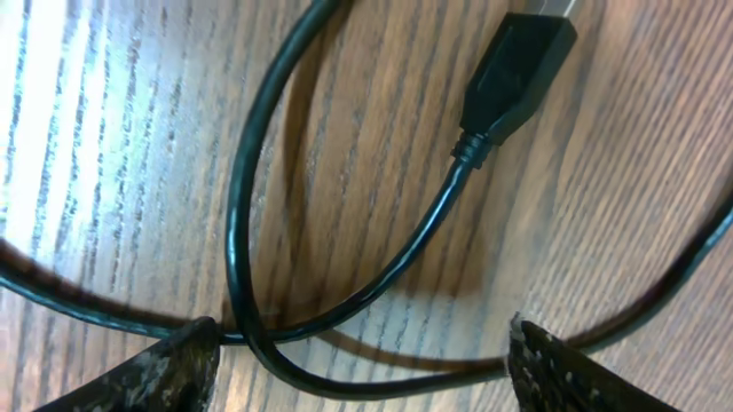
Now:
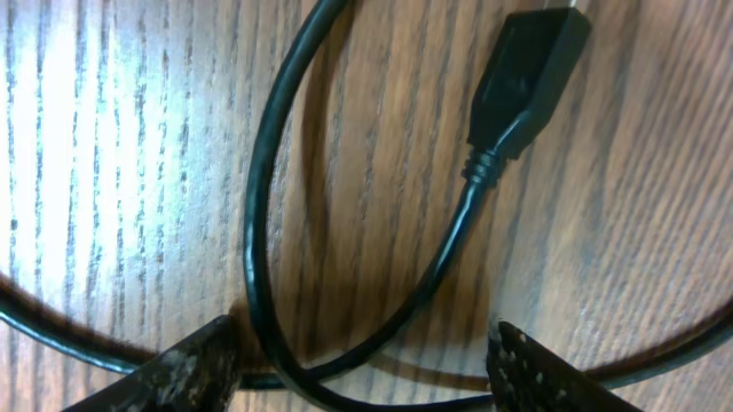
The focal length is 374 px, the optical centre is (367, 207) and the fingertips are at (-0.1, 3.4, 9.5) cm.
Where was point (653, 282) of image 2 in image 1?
[590, 271]
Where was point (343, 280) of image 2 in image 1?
[319, 251]
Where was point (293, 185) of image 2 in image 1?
[279, 156]
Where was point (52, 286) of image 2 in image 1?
[17, 237]
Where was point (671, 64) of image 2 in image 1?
[621, 80]
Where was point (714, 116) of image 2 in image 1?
[650, 128]
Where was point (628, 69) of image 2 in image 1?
[586, 80]
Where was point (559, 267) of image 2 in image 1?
[513, 252]
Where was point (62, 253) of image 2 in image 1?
[33, 203]
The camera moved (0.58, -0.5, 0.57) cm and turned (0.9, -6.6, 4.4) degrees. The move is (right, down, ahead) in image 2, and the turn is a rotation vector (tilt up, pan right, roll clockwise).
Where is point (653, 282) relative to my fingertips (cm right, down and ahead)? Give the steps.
In image 1: (590, 271)
Lens distortion: small
Without the rotation = (590, 271) rotated by (-0.9, 6.6, -4.4) degrees = (659, 262)
Parallax in y = 262 - 282 = -20 px
Pixels from centre = 262 - 207 = 55 px
Depth = (focal length * move down - pixels from centre * move ahead) / parallax = (374 * (-0.5) - 55 * 0.57) / (-20) = (-187 - 31.35) / (-20) = -218.35 / (-20) = 10.9 cm
Right of the camera: about 8.5 cm
Down from the camera: about 2.2 cm
Offset = (right, down, depth) - fingertips = (8.5, 2.2, 10.9) - (-0.1, 3.4, 9.5) = (8.6, -1.2, 1.4) cm
Between the fingers? no
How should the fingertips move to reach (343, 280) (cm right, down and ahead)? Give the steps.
In image 1: (319, 251)
Lens distortion: small
Without the rotation = (319, 251) rotated by (-0.9, 6.6, -4.4) degrees = (366, 259)
Parallax in x = 366 - 343 = 23 px
Pixels from centre = 366 - 367 = -1 px
Depth = (focal length * move right - pixels from centre * move ahead) / parallax = (374 * 0.58 - (-1) * 0.57) / 23 = (216.92 - (-0.57)) / 23 = 217.49 / 23 = 9.5 cm
Right of the camera = (x - centre x) * depth / focal length = (343 - 367) * 9.5 / 374 = -0.6 cm
Down from the camera = (y - centre y) * depth / focal length = (280 - 207) * 9.5 / 374 = 1.9 cm
Offset = (right, down, depth) - fingertips = (-0.6, 1.9, 9.5) - (-0.1, 3.4, 9.5) = (-0.5, -1.5, 0.0) cm
Between the fingers? maybe
